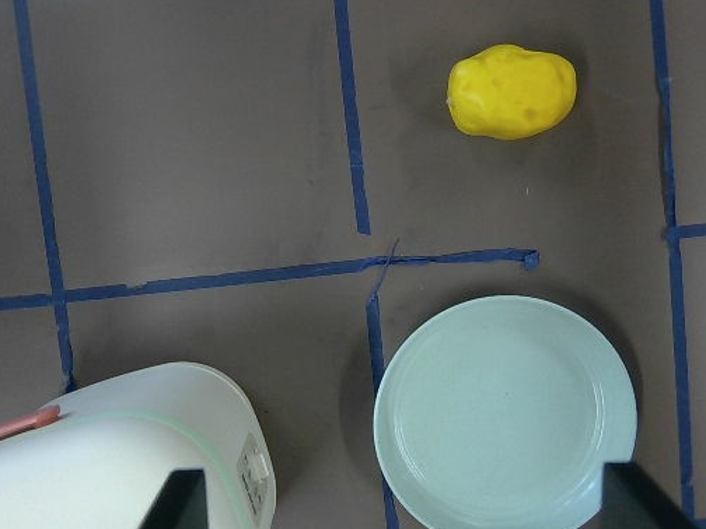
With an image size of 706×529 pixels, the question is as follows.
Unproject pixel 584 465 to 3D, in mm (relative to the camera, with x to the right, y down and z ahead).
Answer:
(183, 159, 516)

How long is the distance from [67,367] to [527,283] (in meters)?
0.372

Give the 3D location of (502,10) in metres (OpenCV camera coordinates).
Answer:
(0.113, -0.193, 0.483)

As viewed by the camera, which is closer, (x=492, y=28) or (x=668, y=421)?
(x=492, y=28)

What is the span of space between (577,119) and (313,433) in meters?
0.323

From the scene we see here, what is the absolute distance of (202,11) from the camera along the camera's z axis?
1.598ft

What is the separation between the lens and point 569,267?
507mm

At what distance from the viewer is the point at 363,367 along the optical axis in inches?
20.45

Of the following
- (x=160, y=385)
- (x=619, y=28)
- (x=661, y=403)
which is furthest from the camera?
(x=661, y=403)

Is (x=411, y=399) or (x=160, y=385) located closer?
(x=160, y=385)

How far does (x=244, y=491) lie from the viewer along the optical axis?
15.73 inches

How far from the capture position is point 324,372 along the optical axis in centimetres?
52.0

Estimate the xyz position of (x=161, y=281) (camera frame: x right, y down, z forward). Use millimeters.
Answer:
(-151, 14, 513)

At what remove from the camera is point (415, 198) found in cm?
50.2

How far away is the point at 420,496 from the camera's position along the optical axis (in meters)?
0.514

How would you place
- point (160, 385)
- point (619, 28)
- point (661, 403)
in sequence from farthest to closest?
point (661, 403) > point (619, 28) > point (160, 385)

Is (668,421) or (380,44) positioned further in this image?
(668,421)

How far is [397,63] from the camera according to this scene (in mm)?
489

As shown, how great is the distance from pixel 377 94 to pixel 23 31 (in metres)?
0.276

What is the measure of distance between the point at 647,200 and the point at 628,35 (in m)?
0.127

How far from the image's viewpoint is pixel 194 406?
403mm

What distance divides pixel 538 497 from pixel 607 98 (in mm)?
318

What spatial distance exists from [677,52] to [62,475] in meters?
0.504
